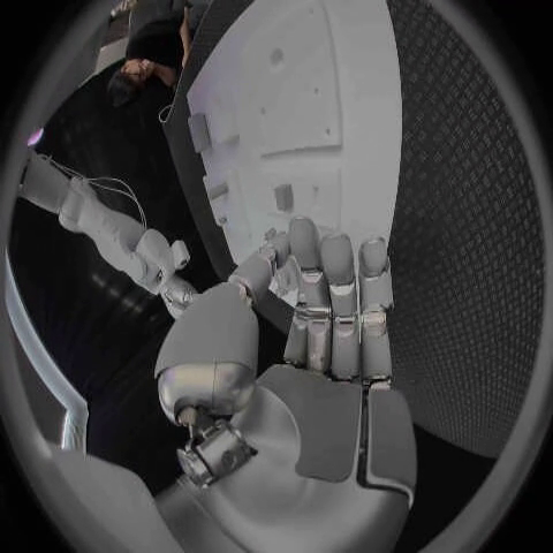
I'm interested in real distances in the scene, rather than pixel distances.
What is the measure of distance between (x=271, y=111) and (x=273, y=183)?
7.0 centimetres

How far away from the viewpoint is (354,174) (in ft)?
0.384

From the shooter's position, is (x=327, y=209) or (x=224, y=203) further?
(x=224, y=203)

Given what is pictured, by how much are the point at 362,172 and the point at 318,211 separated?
0.055 metres

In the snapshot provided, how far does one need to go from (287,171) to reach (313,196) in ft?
0.125

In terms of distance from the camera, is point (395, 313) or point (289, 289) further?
point (289, 289)

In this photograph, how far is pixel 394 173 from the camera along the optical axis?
0.092 meters

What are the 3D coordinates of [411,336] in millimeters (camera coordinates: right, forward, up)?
(156, 140, -56)

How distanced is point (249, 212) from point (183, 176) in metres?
0.402

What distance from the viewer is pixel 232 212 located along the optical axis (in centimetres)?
28.2

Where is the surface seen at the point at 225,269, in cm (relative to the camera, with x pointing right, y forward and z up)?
(-19.8, 55.4, 2.4)

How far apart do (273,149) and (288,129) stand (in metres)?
0.029

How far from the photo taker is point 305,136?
0.122 meters

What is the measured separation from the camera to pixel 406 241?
4.39 inches

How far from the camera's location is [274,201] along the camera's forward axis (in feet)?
0.641

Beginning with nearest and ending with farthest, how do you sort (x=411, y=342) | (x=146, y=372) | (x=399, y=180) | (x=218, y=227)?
(x=399, y=180)
(x=411, y=342)
(x=218, y=227)
(x=146, y=372)

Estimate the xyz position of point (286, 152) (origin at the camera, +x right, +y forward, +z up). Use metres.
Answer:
(0.008, 0.154, 0.111)

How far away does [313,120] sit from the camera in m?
0.109

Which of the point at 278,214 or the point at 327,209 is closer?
the point at 327,209

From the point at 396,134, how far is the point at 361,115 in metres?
0.030

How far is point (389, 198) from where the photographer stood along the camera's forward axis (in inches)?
4.11

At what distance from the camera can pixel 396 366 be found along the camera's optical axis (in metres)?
0.174

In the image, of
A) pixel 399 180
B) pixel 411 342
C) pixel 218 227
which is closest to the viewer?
pixel 399 180
